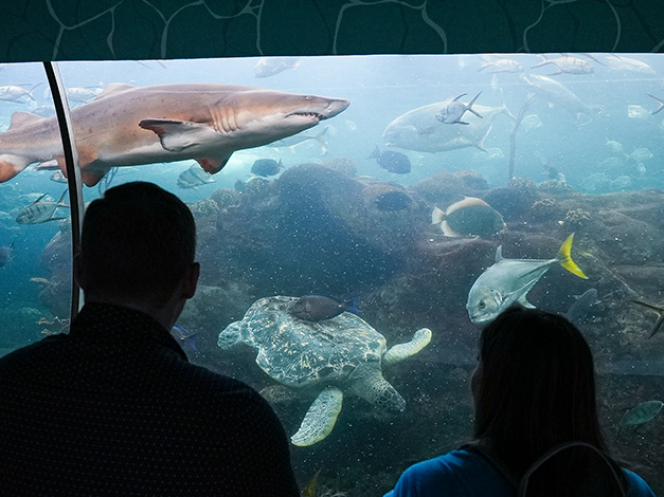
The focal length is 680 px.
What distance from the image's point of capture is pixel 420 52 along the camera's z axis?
2183 mm

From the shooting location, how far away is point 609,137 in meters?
18.8

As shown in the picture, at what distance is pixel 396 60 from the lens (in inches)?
635

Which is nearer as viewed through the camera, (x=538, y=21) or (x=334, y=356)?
(x=538, y=21)

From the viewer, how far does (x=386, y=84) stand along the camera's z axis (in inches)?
678

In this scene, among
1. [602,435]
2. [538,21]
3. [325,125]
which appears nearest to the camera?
[602,435]

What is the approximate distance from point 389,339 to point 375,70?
10763 millimetres

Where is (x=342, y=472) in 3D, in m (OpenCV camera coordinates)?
(0.10, 2.14, 6.43)

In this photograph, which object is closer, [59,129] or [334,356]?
[59,129]

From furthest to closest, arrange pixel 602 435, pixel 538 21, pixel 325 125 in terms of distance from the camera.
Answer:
pixel 325 125
pixel 538 21
pixel 602 435

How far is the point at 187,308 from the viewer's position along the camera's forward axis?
23.8 ft

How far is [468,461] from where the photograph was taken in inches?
42.2

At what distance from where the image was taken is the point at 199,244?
26.7ft

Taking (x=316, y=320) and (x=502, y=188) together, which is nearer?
(x=316, y=320)

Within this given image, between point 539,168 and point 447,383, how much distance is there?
52.2 ft

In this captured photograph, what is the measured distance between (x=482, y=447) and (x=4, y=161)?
2695mm

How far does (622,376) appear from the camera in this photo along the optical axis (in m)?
6.83

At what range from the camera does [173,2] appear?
85.4 inches

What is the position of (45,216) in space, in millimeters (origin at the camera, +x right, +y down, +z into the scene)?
(-2278, -253, 5420)

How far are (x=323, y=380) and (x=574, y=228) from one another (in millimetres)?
3675

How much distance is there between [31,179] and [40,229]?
10.4 ft

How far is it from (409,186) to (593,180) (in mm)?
10024

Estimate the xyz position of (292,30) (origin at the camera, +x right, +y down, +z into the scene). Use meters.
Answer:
(-0.12, -0.69, 2.19)
